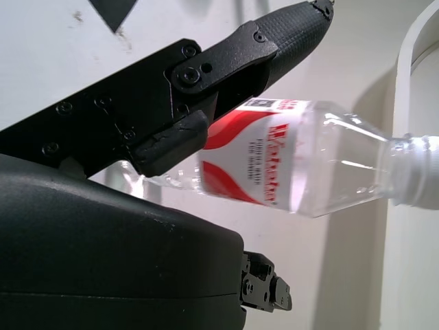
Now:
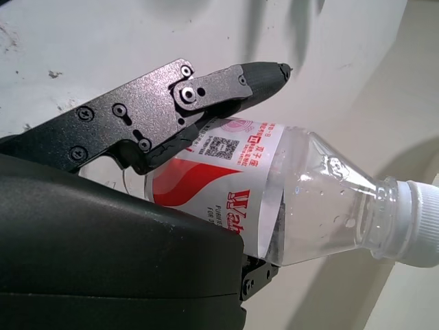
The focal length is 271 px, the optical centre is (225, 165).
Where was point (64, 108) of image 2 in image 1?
hidden
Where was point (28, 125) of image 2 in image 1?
hidden
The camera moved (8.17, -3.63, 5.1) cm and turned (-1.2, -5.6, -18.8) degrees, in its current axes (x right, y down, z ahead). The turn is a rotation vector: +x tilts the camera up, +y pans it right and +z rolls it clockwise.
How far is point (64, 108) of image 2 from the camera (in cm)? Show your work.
Match in image 1: hidden, so can't triangulate
Depth ≈ 15.0 cm
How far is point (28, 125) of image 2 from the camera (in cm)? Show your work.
Match in image 1: hidden, so can't triangulate
Depth ≈ 13.9 cm
